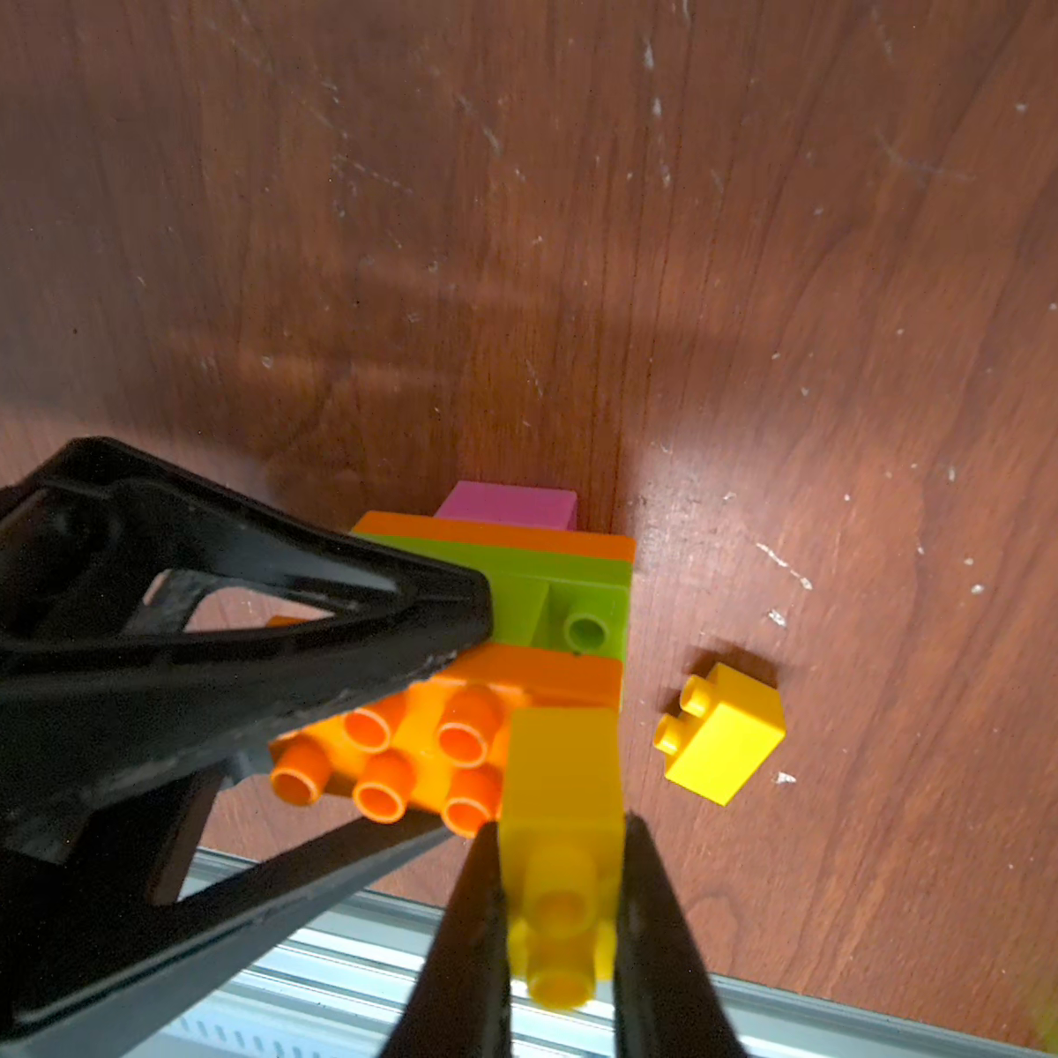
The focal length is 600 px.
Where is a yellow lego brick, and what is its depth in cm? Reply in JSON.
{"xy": [724, 733], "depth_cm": 15.0}
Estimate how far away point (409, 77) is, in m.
0.11
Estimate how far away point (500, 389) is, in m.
0.13
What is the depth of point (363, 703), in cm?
9.7
